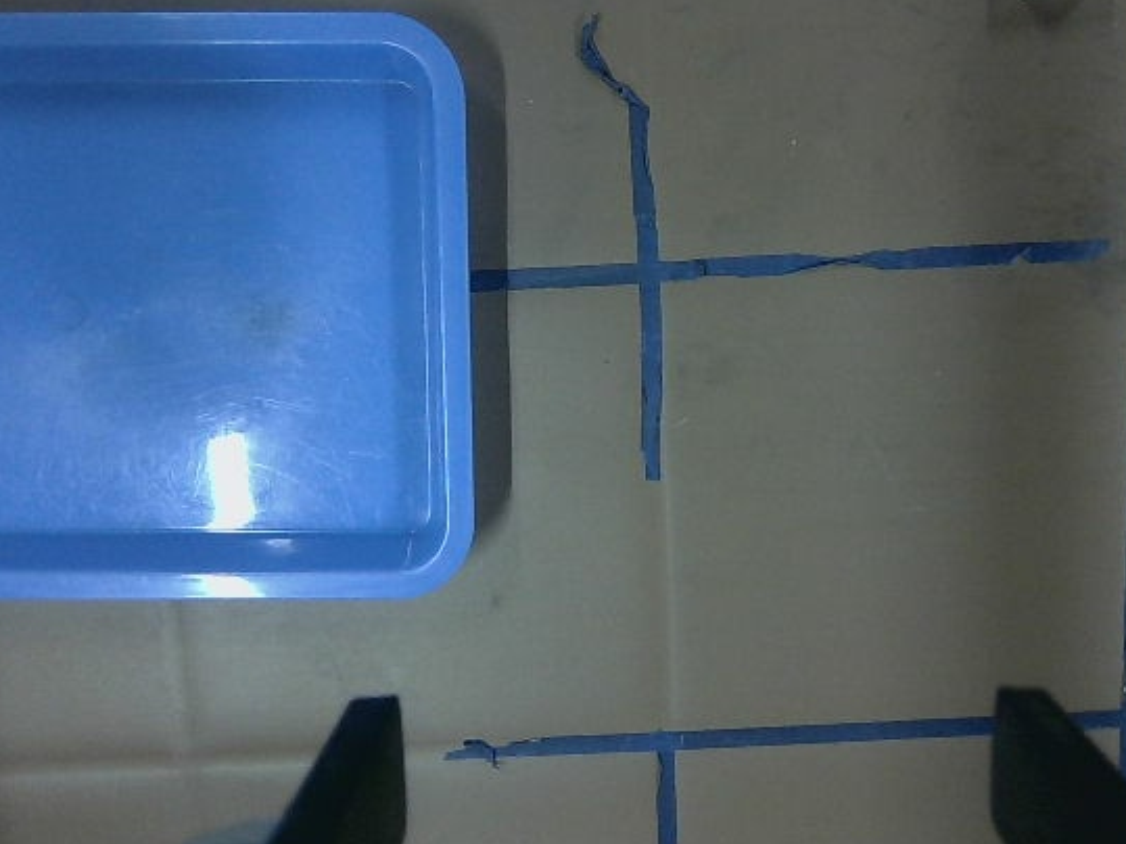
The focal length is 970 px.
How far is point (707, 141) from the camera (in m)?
0.455
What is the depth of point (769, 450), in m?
0.476
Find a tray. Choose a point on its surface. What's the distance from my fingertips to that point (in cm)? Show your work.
Where the fingertips would meet: at (694, 720), depth ≈ 16.0 cm
Tray: at (209, 385), depth ≈ 46.8 cm
Ahead = object depth - fingertip depth = 46.8 - 16.0 = 30.8 cm
Right of the fingertips ≈ -21.4 cm
Down from the fingertips ≈ -4.6 cm
Straight-line distance = √(ahead² + right² + down²) = √(30.8² + (-21.4)² + (-4.6)²) = 37.8 cm
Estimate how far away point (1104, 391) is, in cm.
47.4
